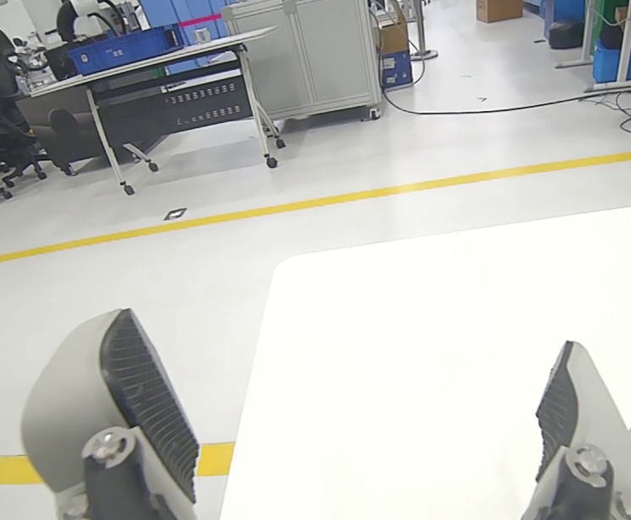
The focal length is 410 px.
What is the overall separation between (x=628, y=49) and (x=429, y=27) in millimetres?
3715

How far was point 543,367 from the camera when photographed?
0.308 metres

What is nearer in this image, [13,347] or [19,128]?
[13,347]

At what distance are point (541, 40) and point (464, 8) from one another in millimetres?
2475

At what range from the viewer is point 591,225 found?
43.6 cm

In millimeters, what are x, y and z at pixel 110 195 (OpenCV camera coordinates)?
(-1468, -456, 3187)

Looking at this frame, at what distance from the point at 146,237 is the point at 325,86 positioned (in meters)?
1.718

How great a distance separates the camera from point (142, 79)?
9.958 ft

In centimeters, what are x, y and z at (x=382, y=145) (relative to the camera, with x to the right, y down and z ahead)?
(43.5, -72.7, 271.3)

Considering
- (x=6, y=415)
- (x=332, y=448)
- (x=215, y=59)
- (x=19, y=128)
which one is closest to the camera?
(x=332, y=448)

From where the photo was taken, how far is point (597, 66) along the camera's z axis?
111.16 inches

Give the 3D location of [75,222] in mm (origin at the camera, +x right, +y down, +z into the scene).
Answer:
(-1592, -242, 2935)

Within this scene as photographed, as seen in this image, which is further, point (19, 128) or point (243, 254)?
point (19, 128)

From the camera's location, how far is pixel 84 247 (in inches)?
100.95

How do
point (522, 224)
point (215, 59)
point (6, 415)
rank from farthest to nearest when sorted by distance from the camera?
point (215, 59) > point (6, 415) > point (522, 224)

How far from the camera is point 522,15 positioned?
5522mm

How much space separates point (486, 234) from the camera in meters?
0.468

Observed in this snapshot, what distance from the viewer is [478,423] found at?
0.936 feet

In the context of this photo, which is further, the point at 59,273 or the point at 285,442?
the point at 59,273

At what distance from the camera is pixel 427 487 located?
0.847 ft

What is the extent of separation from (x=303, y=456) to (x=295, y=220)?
1.931m

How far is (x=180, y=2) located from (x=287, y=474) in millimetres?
6035

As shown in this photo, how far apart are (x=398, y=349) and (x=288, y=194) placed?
85.48 inches
